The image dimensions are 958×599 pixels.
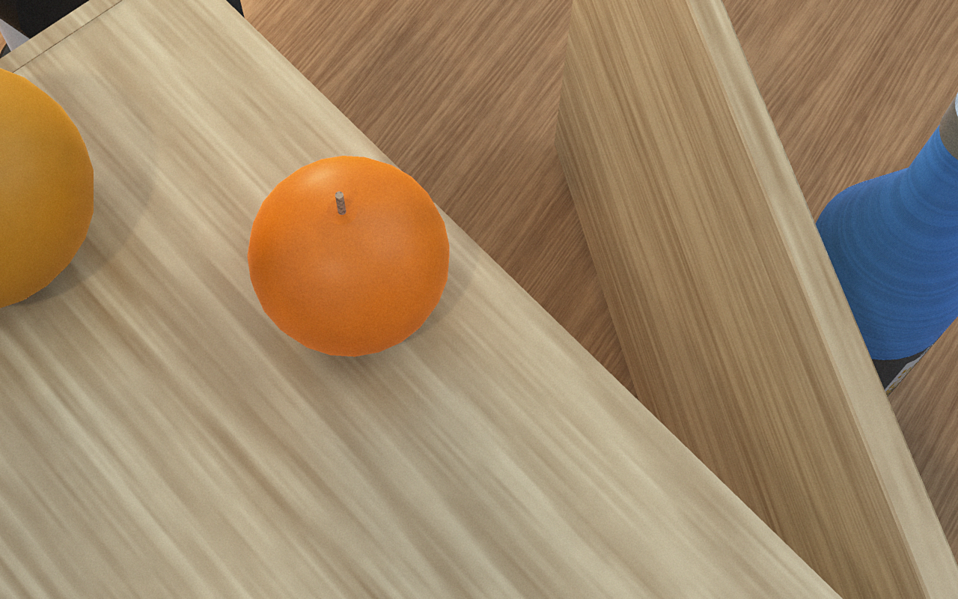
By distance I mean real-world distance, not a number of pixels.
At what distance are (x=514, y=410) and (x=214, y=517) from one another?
0.342 feet

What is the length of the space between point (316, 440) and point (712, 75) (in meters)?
0.208

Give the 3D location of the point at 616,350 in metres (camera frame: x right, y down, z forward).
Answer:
(0.081, 0.030, 0.752)

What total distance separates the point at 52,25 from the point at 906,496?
356 millimetres

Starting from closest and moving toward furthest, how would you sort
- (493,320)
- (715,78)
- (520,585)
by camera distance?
1. (520,585)
2. (493,320)
3. (715,78)

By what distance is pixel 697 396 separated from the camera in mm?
611

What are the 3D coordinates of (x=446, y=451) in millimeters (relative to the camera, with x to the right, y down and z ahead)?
(-11, 50, 420)

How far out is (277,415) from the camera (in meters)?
0.424

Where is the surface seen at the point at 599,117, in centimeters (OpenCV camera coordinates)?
(6.5, -9.7, 67.7)

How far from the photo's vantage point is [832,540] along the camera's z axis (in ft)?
1.556

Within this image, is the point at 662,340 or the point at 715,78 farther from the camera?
the point at 662,340

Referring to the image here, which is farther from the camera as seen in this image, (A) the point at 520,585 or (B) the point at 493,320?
(B) the point at 493,320

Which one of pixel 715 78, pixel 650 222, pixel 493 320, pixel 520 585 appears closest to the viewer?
pixel 520 585

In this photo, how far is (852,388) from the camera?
0.432m

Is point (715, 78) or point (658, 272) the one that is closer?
point (715, 78)

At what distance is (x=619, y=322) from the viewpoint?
740 millimetres

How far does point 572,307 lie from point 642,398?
0.074m

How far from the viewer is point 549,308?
76.3 centimetres

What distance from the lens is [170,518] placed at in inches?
16.10

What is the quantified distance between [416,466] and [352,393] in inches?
1.33

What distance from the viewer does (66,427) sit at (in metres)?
0.421

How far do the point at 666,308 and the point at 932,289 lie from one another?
0.443 ft

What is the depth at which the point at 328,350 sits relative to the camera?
0.405m
